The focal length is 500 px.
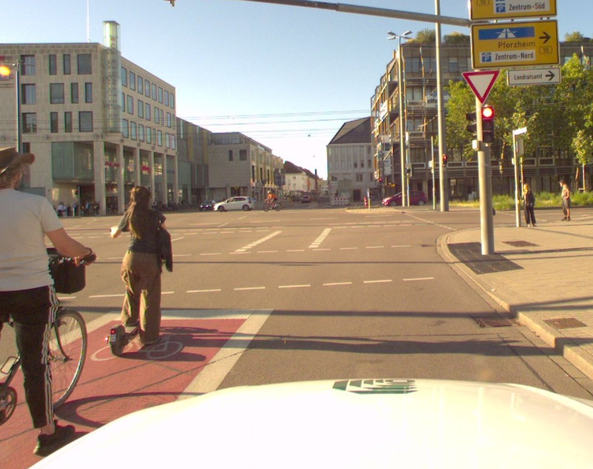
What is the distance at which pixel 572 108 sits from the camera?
185ft

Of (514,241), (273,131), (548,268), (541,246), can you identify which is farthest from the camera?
(273,131)

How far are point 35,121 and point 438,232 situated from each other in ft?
204

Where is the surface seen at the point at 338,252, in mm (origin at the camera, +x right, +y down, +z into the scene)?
(1102, 423, 12386)

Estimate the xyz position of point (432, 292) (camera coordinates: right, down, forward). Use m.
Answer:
(2.04, 0.84, 7.29)

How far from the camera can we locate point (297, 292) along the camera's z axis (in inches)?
306

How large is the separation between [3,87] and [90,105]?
10.2 metres

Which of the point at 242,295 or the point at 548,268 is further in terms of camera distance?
the point at 548,268

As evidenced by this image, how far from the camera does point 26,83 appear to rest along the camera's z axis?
64.9 metres

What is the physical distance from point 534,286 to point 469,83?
541 cm

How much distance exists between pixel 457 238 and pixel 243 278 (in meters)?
7.61

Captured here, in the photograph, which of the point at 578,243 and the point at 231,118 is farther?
the point at 231,118

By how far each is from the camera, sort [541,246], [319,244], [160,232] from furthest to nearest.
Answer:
1. [319,244]
2. [541,246]
3. [160,232]

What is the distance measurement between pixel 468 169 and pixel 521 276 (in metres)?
59.2

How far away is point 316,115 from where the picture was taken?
111 ft

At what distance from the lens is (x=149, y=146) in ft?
261

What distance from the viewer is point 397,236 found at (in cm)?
1593

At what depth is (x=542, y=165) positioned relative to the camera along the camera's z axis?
208 feet

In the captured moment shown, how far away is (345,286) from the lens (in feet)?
26.3

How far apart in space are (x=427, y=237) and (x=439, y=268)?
5.90 m

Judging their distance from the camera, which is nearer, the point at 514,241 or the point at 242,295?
the point at 242,295

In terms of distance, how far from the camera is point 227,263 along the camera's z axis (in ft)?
36.4

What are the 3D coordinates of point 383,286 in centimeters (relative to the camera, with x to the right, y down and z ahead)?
(139, 79, 775)
